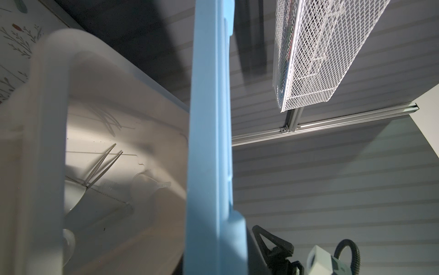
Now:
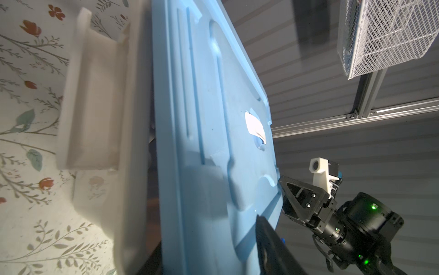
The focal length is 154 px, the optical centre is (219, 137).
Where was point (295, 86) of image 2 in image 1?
[240, 105]
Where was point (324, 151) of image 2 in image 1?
[265, 159]
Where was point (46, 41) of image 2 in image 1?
out of view
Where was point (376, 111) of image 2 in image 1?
[301, 126]
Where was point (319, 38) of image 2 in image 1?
[258, 70]
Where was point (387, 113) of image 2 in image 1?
[308, 127]
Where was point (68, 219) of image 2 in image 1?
out of view
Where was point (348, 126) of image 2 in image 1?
[282, 138]
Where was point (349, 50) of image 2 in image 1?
[281, 90]
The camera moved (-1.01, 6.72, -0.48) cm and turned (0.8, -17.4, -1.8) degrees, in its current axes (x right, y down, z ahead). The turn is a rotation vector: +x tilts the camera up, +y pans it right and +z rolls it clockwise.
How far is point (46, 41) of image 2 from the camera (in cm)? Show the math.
Same point in image 1: out of view, so can't triangulate
Depth ~ 19.0 cm
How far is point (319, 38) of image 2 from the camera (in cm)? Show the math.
Same point in image 1: (258, 70)
Lens distortion: small, but non-square pixels can throw off triangulation
Depth ~ 39.3 cm
